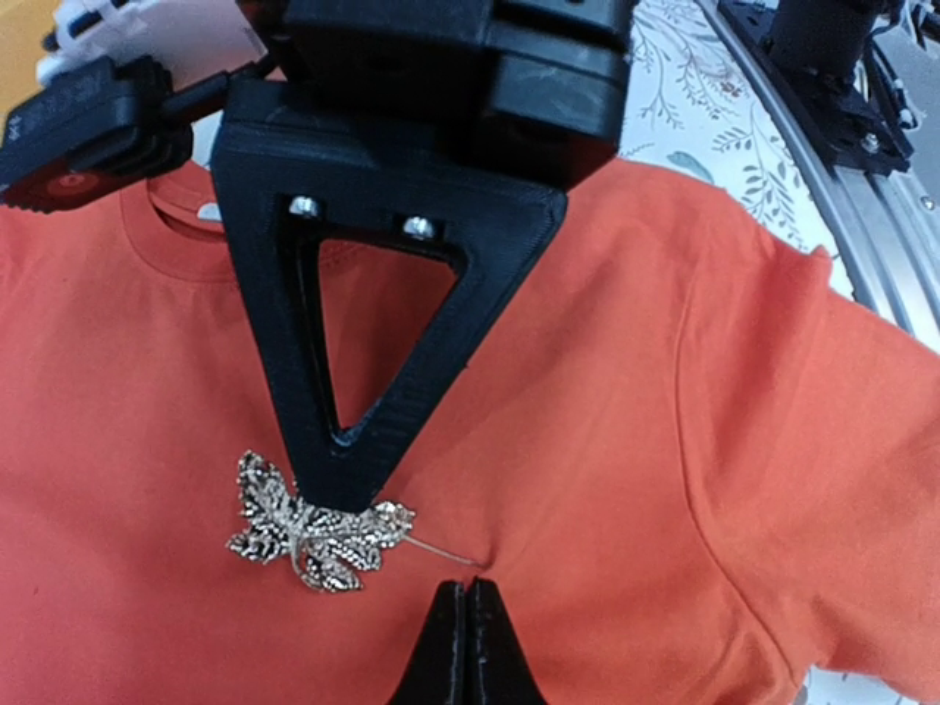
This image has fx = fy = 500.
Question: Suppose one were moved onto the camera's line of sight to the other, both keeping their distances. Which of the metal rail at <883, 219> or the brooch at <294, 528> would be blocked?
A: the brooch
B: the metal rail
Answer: B

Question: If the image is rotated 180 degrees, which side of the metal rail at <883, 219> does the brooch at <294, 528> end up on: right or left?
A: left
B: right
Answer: B

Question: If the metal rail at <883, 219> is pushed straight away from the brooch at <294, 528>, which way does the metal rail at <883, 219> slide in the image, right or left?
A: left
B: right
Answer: B

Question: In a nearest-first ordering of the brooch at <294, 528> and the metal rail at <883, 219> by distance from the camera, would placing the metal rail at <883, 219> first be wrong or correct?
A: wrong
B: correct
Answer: A

